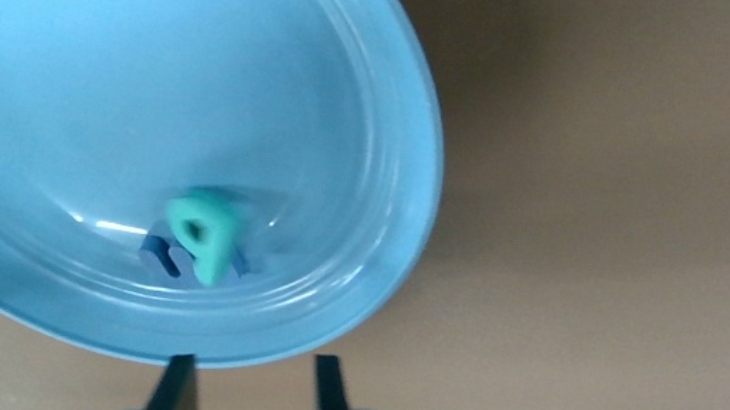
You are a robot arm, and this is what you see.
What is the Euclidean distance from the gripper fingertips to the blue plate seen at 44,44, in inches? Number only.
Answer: 5
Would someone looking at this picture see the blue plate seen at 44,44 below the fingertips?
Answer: no
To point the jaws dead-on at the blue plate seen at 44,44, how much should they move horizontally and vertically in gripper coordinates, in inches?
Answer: left: 2, up: 4
